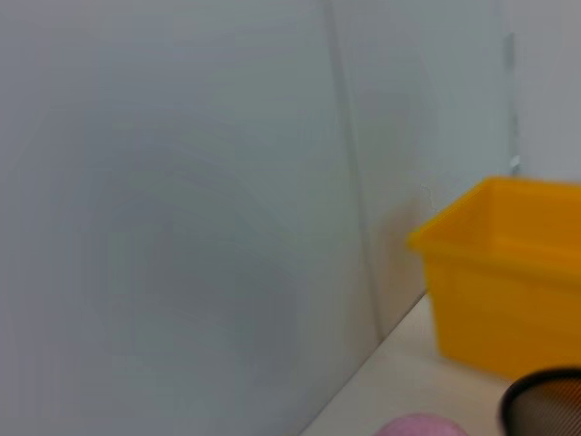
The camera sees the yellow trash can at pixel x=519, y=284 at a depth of 0.406 m.
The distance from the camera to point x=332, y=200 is 0.454 m.
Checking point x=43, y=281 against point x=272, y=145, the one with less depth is point x=43, y=281.
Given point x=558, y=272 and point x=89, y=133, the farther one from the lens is point x=558, y=272.
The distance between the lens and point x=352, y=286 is 0.490 m.
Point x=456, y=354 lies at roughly 0.482 m from the camera.
